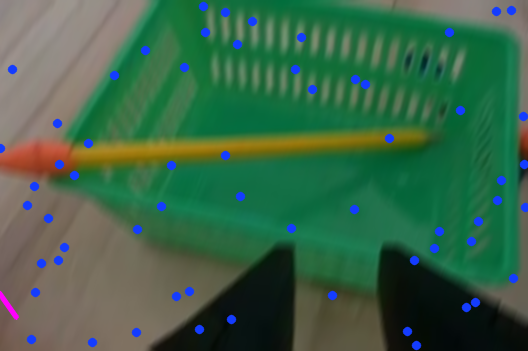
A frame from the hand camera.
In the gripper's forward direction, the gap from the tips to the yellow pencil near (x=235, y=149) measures 8.8cm.
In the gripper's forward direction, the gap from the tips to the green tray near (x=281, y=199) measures 10.9cm.
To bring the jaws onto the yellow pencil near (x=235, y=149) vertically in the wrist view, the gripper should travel 0.4cm up.
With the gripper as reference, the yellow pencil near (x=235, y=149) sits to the left.
